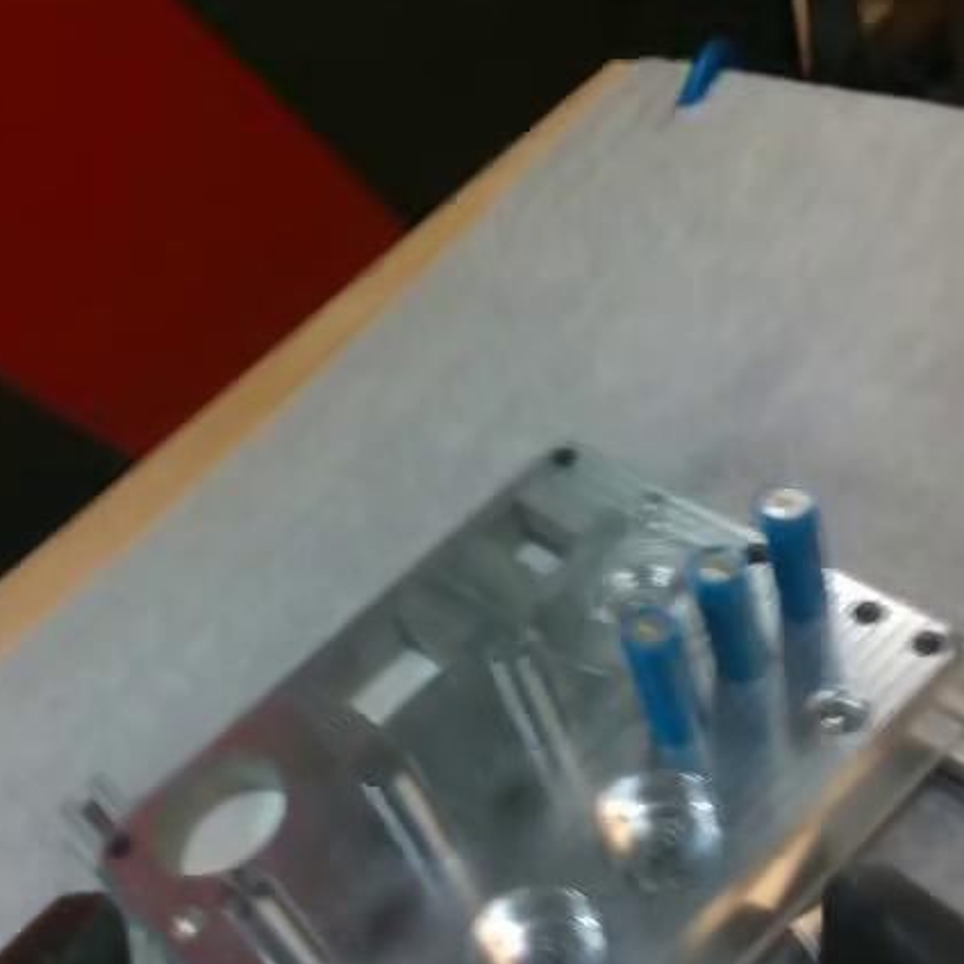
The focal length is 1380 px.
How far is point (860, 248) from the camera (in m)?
0.659
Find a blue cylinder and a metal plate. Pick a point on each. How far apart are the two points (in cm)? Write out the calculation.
Blue cylinder: at (785, 508), depth ~ 42.4 cm
Metal plate: at (483, 885), depth ~ 42.4 cm
Gap in the image plane ~ 14.8 cm
Depth gap = 42.4 - 42.4 = 0.0 cm
Straight-line distance = sqrt(gap in the image plane**2 + depth gap**2) = sqrt(14.8**2 + 0.0**2) = 14.8 cm
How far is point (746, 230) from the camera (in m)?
0.698
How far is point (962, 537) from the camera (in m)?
0.526
